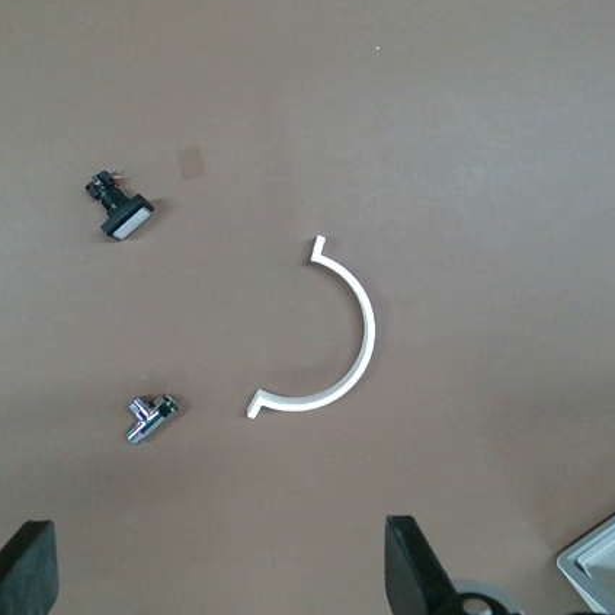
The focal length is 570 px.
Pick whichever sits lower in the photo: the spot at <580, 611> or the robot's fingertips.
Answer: The spot at <580, 611>.
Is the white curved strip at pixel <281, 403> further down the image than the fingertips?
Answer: No.
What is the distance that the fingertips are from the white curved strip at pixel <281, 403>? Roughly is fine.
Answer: 0.40 m.
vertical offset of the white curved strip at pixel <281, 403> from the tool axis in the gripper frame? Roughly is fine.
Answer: Down by 0.06 m.
